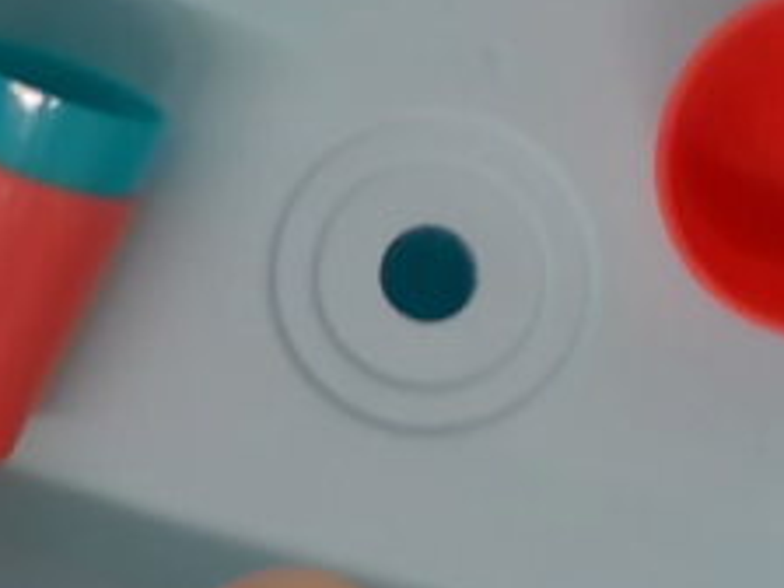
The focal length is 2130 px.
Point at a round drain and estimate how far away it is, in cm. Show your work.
Position in the image: (432, 260)
Endpoints: (274, 274), (589, 274)
Apparent span = 589 - 274 = 315 px
True span ≈ 5.8 cm
Distance = focal length * true span / apparent span = 2130 * 5.8 / 315 = 39.2 cm
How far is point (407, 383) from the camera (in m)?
0.397
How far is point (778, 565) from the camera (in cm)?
39.7
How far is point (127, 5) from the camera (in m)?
0.389
